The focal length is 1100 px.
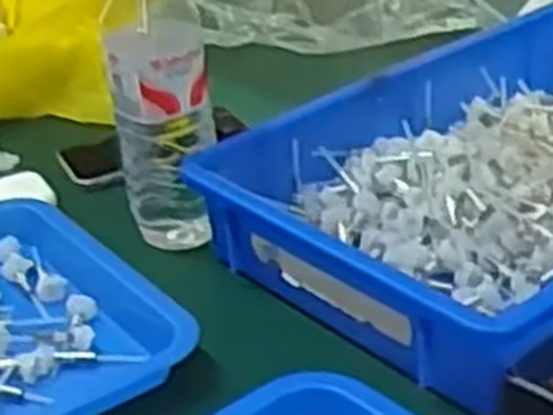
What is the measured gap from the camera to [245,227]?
0.737m

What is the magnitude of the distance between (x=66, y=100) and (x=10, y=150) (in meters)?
0.083

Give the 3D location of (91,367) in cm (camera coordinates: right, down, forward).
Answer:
(-11.8, 10.2, 69.6)

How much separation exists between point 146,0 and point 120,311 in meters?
0.211

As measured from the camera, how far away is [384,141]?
2.801ft

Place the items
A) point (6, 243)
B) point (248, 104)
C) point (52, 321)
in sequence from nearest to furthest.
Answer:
point (52, 321) → point (6, 243) → point (248, 104)

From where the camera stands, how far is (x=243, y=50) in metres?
1.134

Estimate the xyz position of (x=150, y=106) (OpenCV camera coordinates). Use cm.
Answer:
(-8.6, -6.9, 75.3)

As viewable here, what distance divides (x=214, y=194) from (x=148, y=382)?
0.492 feet

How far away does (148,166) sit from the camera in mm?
816

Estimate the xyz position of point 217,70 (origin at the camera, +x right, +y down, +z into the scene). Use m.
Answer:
(-0.059, -0.135, 1.093)

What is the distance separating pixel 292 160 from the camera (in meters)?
0.815

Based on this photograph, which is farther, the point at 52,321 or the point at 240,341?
the point at 240,341

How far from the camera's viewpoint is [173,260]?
82.9cm

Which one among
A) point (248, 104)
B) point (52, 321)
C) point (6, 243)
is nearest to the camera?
point (52, 321)

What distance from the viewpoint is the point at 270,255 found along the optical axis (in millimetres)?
725

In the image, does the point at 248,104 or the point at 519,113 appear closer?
the point at 519,113

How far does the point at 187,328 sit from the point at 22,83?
465 mm

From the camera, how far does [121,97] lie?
0.775 meters

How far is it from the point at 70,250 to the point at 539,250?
33.3 centimetres

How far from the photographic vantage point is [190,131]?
78.0cm

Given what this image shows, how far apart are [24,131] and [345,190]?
1.228ft

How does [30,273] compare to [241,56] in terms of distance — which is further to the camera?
[241,56]
